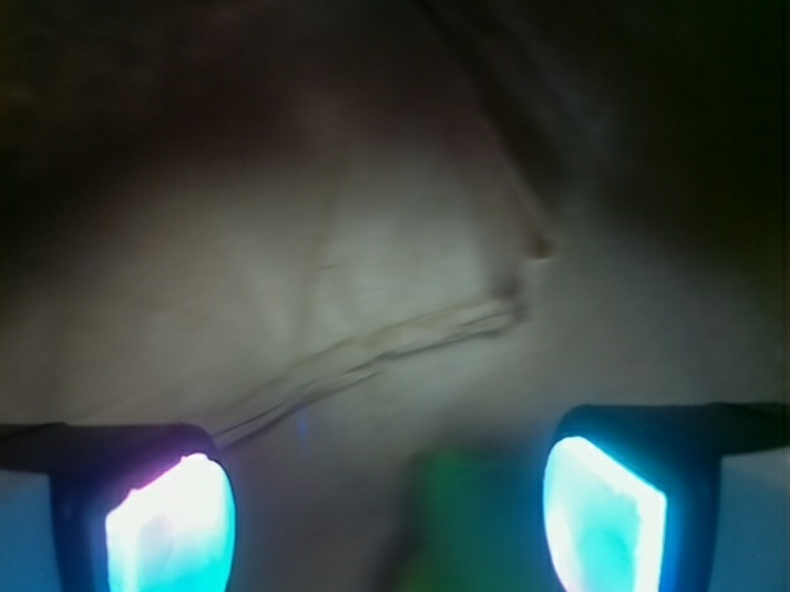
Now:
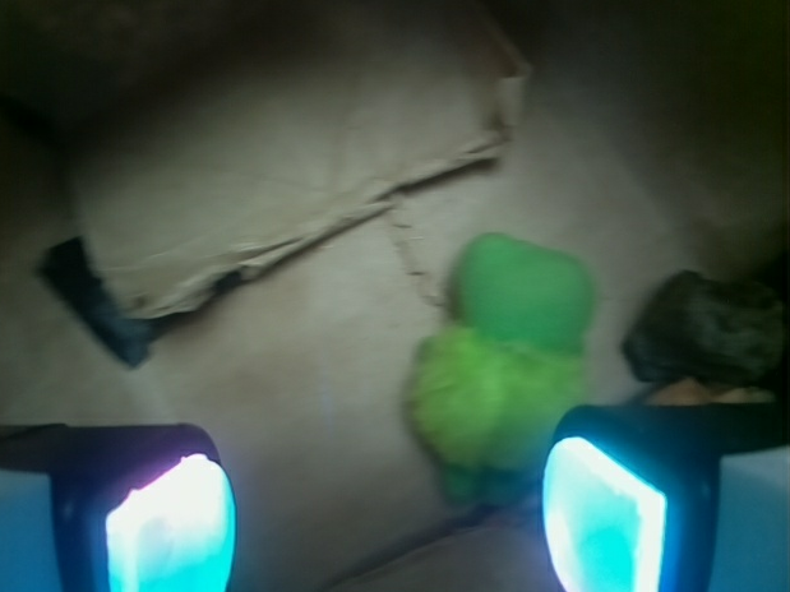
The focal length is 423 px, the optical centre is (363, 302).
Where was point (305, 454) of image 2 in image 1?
out of view
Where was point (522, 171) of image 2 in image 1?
[535, 334]
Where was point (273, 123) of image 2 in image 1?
[221, 251]
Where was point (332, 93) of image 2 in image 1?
[300, 217]
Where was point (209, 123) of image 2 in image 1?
[136, 245]
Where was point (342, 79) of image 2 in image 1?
[314, 199]
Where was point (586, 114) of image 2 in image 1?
[615, 263]
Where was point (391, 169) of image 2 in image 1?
[372, 323]
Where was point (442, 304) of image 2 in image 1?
hidden
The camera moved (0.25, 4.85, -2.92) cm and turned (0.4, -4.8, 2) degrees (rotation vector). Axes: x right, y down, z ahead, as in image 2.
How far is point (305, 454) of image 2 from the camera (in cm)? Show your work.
Same point in image 1: out of view, so can't triangulate
Estimated depth ≈ 13.2 cm
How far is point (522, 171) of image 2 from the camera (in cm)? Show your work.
Same point in image 1: (535, 334)
Lens distortion: small
With the camera's turn undone = (535, 334) rotated by (-0.4, 4.8, -2) degrees = (579, 331)
Shift in y = 331 − 171 = 160 px
Pixels from centre = 331 − 302 = 29 px
Depth = (focal length × move down − pixels from centre × move ahead) / shift = (423 × 4.85 − 29 × (-2.92)) / 160 = (2051.55 − (-84.68)) / 160 = 2136.23 / 160 = 13.4 cm
